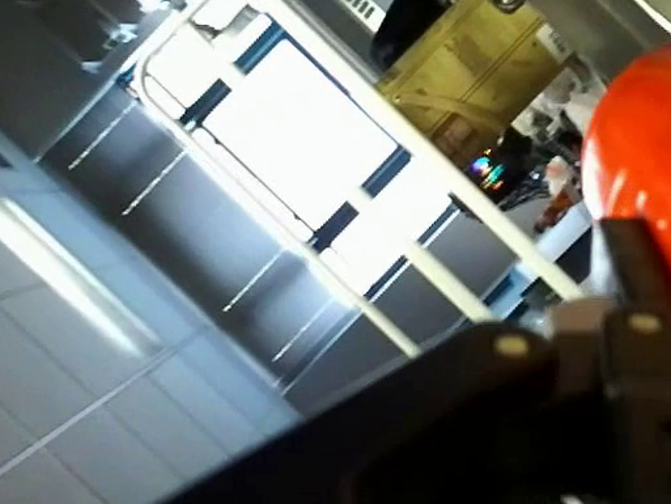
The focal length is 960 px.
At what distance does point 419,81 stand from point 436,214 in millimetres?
4412

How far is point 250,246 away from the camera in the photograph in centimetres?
638.8

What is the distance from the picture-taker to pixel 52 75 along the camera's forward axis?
6.25m

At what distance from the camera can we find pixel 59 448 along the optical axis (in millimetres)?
3774

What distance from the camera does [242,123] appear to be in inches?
234.94

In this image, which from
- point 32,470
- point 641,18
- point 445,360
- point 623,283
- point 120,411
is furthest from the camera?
point 120,411

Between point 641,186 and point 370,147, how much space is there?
579.5cm

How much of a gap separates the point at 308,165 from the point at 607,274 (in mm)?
5839

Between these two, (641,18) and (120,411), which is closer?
(641,18)

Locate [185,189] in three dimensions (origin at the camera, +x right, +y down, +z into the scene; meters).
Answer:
(-0.958, -0.412, 6.359)

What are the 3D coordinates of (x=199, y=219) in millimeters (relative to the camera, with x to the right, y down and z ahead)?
(-868, -218, 6382)

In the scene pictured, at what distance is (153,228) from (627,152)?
635.2 centimetres

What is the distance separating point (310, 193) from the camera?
19.539 feet

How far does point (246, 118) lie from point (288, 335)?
57.73 inches

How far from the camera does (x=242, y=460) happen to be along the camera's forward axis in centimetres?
10.5

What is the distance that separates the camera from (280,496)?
98 mm

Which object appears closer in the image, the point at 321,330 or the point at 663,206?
the point at 663,206

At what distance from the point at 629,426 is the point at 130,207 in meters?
6.43

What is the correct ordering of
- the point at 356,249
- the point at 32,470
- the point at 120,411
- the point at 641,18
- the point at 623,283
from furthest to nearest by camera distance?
the point at 356,249
the point at 120,411
the point at 32,470
the point at 641,18
the point at 623,283

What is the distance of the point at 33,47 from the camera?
6.24 m

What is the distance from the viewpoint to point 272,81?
5911 millimetres

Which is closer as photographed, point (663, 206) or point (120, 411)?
point (663, 206)

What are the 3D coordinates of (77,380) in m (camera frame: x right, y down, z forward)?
(-1.081, 0.540, 4.293)
